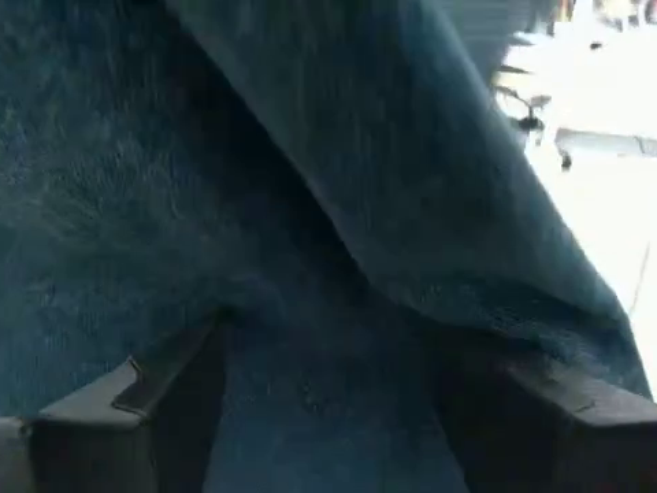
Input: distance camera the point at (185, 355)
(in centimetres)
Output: Depth: 7.2 cm.
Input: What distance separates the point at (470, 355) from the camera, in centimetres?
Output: It's about 8.3 cm away.
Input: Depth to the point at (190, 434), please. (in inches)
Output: I'd say 2.8 in.
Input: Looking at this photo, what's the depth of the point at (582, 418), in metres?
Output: About 0.060 m.
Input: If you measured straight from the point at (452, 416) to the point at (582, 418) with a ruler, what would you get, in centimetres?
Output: They're about 3.4 cm apart.
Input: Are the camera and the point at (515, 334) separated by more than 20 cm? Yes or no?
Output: No.
